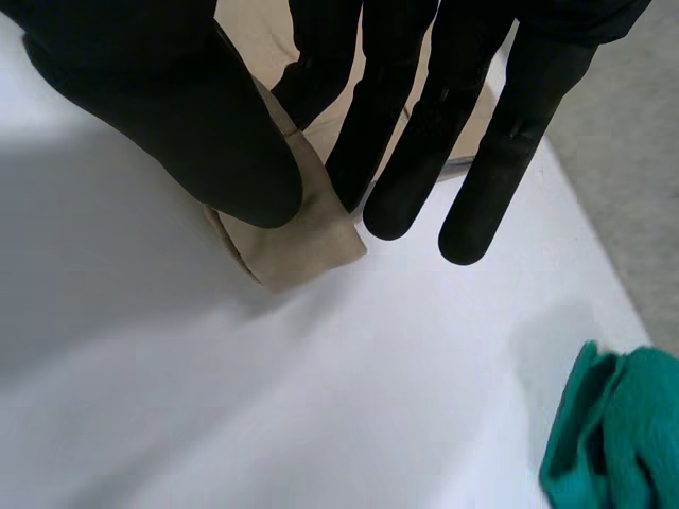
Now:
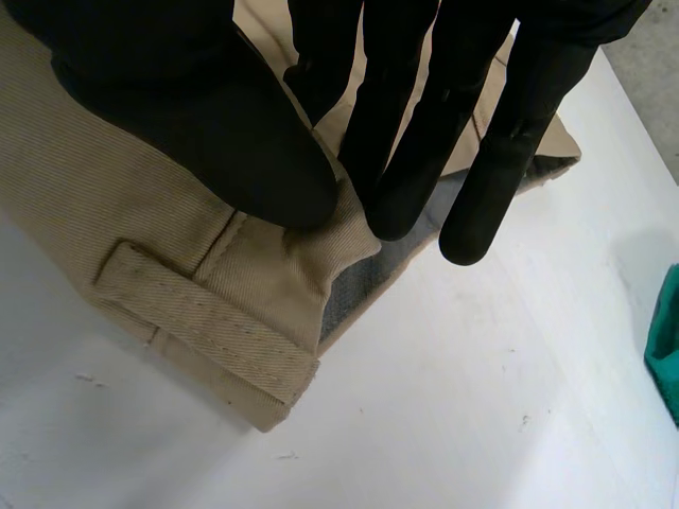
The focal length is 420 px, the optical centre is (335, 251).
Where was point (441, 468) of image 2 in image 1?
out of view
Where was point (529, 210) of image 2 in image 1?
[401, 313]
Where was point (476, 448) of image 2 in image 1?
out of view
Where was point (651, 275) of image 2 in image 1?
[560, 362]
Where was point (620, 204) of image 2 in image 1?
[529, 281]
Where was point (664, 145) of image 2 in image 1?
[588, 204]
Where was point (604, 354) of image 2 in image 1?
[484, 489]
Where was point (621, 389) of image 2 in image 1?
out of view
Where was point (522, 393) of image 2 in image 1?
out of view
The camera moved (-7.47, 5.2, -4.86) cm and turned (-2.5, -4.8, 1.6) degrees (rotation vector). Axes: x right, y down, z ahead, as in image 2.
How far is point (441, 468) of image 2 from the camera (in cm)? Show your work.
Match in image 1: out of view, so can't triangulate
Estimated depth: about 16.6 cm
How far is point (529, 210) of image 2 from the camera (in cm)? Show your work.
Match in image 1: (401, 313)
Lens distortion: small
Without the rotation = (401, 313) rotated by (2.5, 4.8, -1.6) degrees = (439, 293)
Disparity in x = 439 - 529 = -90 px
Pixels from centre = 439 - 335 = 104 px
Depth = (focal length * move right - pixels from centre * move ahead) / disparity = (420 * (-7.47) - 104 * (-4.86)) / (-90) = (-3137.4 - (-505.44)) / (-90) = -2631.96 / (-90) = 29.2 cm
